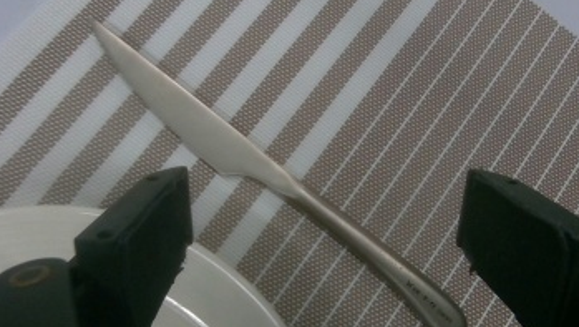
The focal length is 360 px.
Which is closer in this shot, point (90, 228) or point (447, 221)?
point (90, 228)

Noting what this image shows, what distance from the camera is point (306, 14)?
0.604 ft

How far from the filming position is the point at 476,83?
0.190 m

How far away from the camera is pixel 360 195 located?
0.179 metres

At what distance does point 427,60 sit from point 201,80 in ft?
0.383

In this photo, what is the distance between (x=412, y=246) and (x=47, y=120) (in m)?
0.186

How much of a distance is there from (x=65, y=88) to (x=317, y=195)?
5.14 inches

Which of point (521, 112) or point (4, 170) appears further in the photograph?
point (521, 112)

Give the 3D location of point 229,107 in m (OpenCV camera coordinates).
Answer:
(-0.029, -0.028, 0.177)

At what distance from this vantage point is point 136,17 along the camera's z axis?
0.176 meters

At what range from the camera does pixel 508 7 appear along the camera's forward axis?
0.196m

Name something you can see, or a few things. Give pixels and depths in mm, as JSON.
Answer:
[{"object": "plate", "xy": [214, 311], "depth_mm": 138}]

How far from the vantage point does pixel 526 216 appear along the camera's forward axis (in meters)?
0.073

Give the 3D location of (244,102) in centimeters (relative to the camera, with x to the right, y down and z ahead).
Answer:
(-2.2, -3.0, 17.8)

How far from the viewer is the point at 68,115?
0.170 m

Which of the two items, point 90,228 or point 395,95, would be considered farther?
point 395,95

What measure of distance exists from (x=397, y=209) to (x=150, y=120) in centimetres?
12.9

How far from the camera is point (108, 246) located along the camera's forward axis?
0.063 m
